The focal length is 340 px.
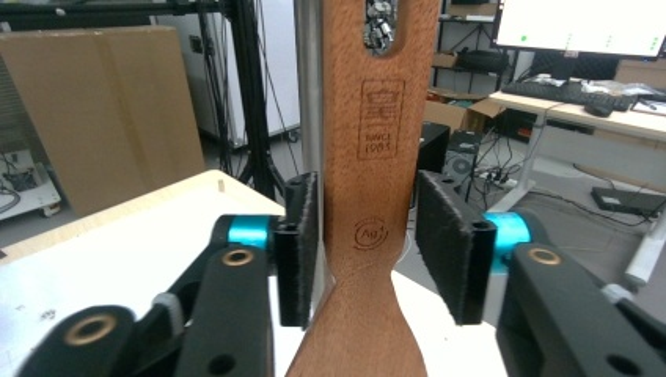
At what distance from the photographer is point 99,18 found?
1.726 metres

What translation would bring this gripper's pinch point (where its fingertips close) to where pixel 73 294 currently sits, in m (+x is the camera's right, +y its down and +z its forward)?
(-0.393, 0.151, 0.388)

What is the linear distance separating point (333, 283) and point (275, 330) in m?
0.382

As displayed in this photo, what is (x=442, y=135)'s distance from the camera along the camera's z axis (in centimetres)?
179.4

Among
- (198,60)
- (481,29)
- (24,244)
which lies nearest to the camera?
(24,244)

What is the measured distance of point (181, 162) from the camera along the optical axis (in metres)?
2.074

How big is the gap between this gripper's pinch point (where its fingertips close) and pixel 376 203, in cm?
2.2

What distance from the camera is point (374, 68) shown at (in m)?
0.078

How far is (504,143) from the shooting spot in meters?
2.546

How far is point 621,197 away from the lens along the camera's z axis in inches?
70.84

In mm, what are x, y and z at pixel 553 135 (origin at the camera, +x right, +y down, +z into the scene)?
(1075, -254, 1651)

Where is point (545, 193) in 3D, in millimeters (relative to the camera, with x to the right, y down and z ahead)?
(1206, 34, 1921)

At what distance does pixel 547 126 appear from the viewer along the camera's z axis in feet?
5.444

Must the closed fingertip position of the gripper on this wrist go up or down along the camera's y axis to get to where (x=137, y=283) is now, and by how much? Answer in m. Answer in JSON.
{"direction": "down", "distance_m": 0.140}

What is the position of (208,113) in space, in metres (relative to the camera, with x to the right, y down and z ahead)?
(-0.851, -0.507, 2.330)

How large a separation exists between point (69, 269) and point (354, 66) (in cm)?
65.9

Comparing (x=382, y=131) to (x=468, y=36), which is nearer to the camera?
(x=382, y=131)

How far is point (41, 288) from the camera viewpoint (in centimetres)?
51.4

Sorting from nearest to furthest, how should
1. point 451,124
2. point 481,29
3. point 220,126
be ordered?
point 220,126
point 451,124
point 481,29

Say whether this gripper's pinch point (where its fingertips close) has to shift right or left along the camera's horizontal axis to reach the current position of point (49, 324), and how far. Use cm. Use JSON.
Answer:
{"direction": "left", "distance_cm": 39.0}

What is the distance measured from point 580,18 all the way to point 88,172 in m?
2.360

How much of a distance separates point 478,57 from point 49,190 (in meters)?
3.029

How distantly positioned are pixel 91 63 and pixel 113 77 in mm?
104

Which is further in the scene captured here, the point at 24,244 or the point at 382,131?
the point at 24,244

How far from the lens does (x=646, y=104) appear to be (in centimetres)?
121.6

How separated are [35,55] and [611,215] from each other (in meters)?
2.824
